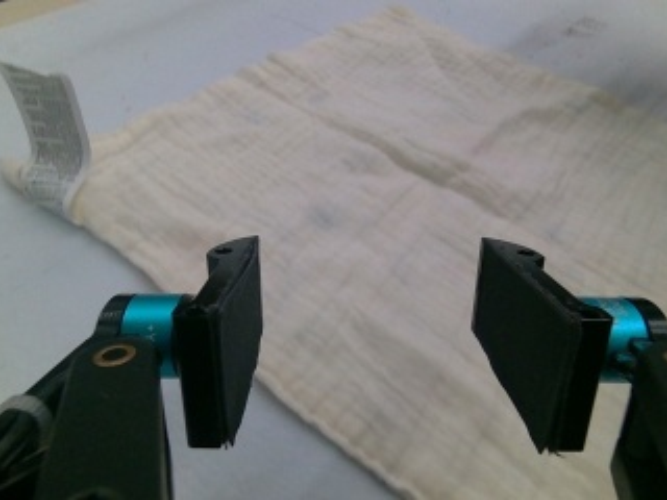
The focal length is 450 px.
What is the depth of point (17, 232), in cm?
20.5
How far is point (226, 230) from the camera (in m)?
0.21
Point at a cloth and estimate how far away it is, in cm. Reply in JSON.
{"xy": [388, 146], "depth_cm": 26.4}
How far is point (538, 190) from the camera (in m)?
0.25
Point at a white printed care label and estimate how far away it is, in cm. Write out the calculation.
Location: (46, 178)
Edges: (39, 75), (48, 206)
Apparent size = √((48 - 39)² + (206 - 75)²) = 131 px
Physical size ≈ 5.9 cm
Distance from the camera = focal length × physical size / apparent size = 450 × 5.9 / 131 = 20.3 cm
